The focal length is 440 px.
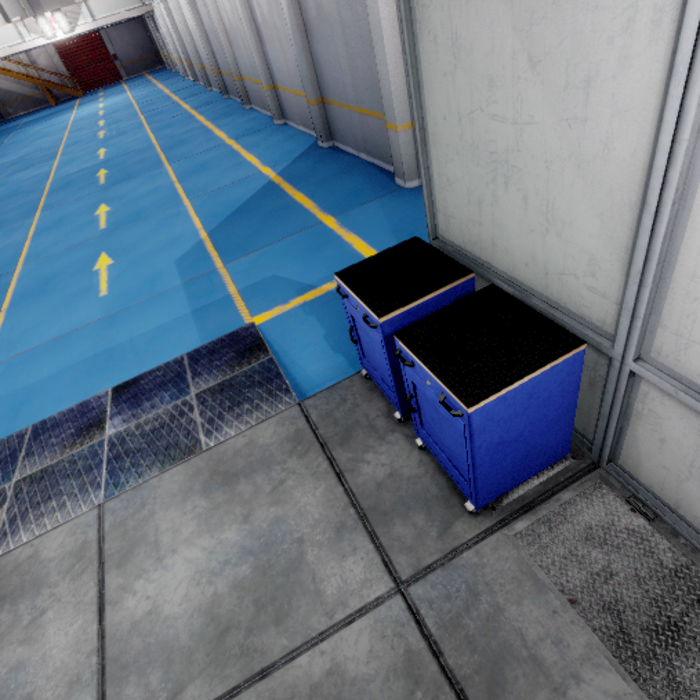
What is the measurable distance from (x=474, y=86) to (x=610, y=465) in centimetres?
269

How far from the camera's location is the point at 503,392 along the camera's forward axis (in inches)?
93.7

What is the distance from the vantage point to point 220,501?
3725 millimetres

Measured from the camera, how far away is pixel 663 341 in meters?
2.28

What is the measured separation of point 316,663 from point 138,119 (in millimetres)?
24741

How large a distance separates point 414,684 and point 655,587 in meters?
1.50

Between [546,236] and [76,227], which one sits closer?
[546,236]

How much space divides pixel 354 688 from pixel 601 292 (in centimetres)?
268

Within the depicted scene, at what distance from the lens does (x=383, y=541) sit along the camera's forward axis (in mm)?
3155

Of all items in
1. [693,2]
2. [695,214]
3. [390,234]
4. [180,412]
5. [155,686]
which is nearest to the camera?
[693,2]

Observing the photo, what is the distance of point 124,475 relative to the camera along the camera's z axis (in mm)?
4229

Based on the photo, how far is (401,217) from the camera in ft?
23.9

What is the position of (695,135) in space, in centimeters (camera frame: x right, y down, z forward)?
(133, -82, 170)

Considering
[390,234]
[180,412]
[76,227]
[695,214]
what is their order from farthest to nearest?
[76,227]
[390,234]
[180,412]
[695,214]

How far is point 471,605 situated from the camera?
2734mm

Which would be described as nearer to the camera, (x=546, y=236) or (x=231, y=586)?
(x=546, y=236)

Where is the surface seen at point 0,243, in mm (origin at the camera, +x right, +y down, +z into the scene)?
(-9033, -2749, 11402)

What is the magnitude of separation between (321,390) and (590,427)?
2563mm

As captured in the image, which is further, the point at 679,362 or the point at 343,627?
the point at 343,627

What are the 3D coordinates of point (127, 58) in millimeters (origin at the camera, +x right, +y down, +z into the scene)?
(-19865, -26028, 39391)

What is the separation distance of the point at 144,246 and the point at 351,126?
5.06 m

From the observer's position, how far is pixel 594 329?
2.70m

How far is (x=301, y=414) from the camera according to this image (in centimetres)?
424
